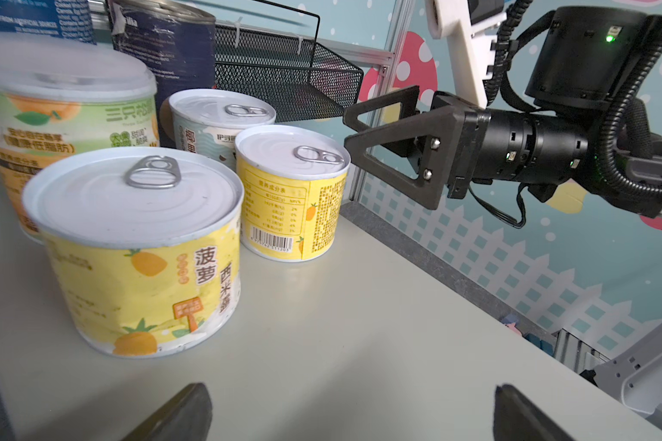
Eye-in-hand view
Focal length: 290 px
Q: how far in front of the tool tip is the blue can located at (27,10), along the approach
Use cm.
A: 13.4cm more.
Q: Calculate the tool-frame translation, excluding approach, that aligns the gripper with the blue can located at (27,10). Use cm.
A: It's 17.5cm left and 12.0cm up.
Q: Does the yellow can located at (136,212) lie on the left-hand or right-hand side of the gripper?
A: Looks like left.
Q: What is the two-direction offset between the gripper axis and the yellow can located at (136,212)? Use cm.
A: You'd move 8.1cm left and 4.6cm up.
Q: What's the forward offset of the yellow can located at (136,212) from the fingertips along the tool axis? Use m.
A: 0.043m more.
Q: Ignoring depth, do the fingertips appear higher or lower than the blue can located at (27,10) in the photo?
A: The fingertips are lower in the photo.
